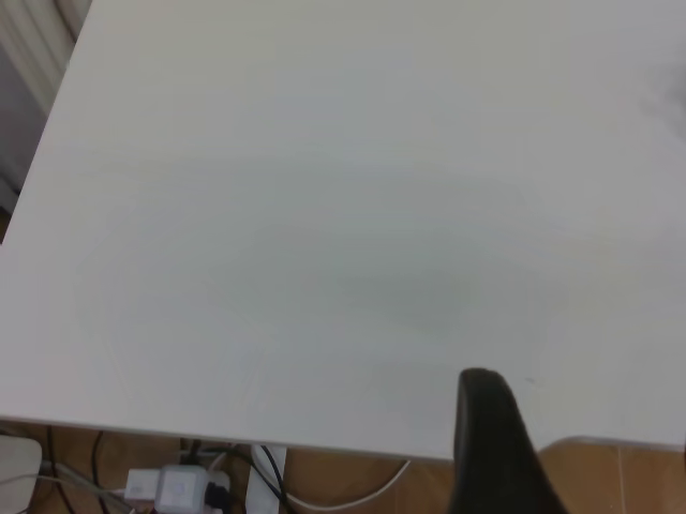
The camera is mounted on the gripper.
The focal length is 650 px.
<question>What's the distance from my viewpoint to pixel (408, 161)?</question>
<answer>Somewhere near 56.0 centimeters.</answer>
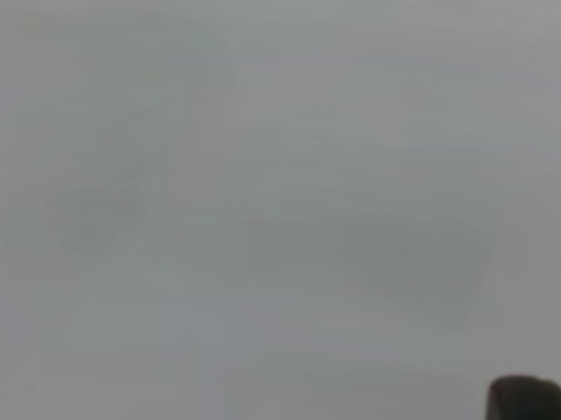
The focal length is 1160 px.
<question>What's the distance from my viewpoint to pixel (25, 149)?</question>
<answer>Somewhere near 53.5 centimeters.</answer>
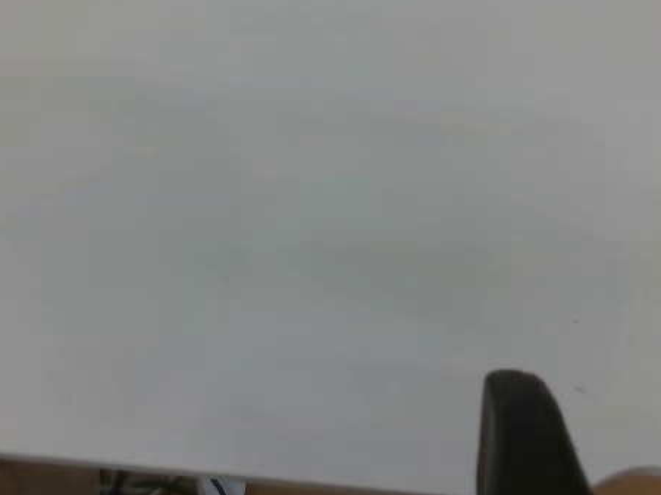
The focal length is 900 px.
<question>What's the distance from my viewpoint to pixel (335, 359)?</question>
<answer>Somewhere near 48.9 centimeters.</answer>
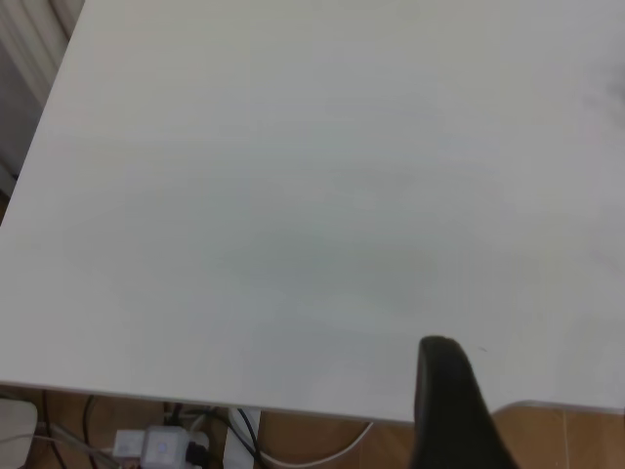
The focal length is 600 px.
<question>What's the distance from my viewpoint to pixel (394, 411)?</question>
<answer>Somewhere near 45.9 centimeters.</answer>
